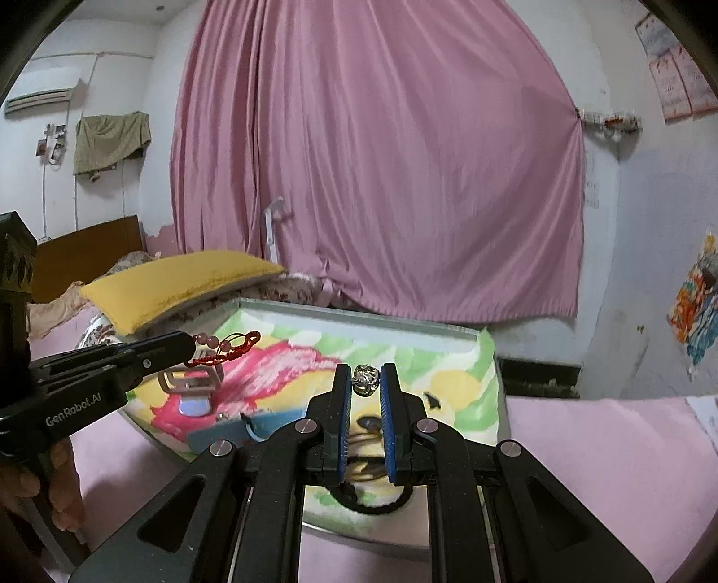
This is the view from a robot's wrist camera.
Of the surface at (230, 210) and the surface at (528, 318), the camera is closer to the surface at (528, 318).
Of the surface at (169, 255) and the surface at (199, 296), the camera is closer to the surface at (199, 296).
Of the surface at (446, 456) and the surface at (523, 135), the camera is closer to the surface at (446, 456).
The surface at (130, 385) lies at roughly 9.8cm from the camera.
The surface at (199, 296) and the surface at (230, 210) are 107.8cm apart.
The actual distance between the surface at (169, 255) and the surface at (446, 456) is close to 250.4cm.
